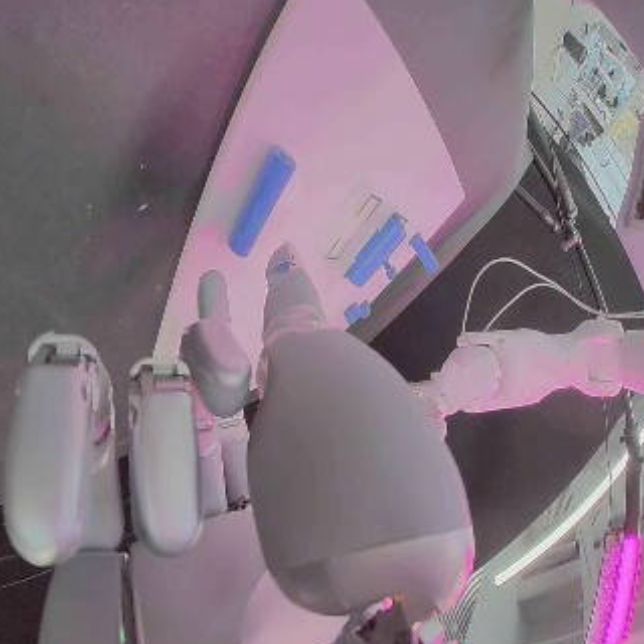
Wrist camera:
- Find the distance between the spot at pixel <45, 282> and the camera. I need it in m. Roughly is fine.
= 0.08
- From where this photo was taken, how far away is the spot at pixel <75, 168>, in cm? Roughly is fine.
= 7
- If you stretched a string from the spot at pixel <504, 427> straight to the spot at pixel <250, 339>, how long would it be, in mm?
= 949
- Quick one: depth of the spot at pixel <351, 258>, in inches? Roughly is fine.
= 9
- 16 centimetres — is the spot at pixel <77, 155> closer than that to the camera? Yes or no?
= yes
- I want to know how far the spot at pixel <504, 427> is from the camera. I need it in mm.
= 828
